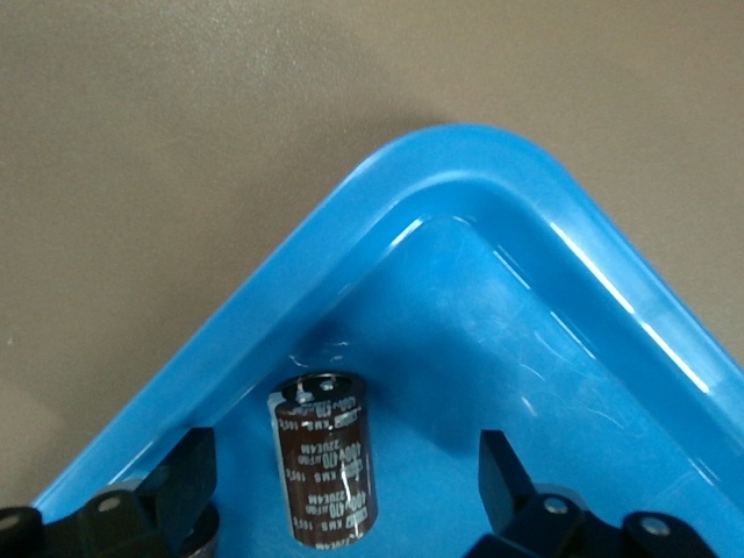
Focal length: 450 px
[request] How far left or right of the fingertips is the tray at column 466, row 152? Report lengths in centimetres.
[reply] It's 3 centimetres to the right.
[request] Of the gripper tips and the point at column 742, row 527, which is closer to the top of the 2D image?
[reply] The gripper tips are nearer the top of the 2D image than the point at column 742, row 527.
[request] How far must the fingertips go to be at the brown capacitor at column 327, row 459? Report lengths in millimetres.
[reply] 39 millimetres from the fingertips.
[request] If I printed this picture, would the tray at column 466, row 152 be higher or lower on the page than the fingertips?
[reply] The tray at column 466, row 152 is higher in the picture.
